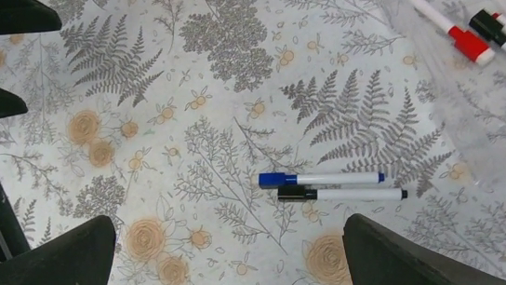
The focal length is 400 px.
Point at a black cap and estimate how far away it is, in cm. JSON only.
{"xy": [486, 24], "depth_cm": 32.6}
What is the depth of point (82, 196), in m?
0.41
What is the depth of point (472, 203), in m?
0.31
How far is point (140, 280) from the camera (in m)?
0.37
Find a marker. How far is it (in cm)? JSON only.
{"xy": [272, 179], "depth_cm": 34.9}
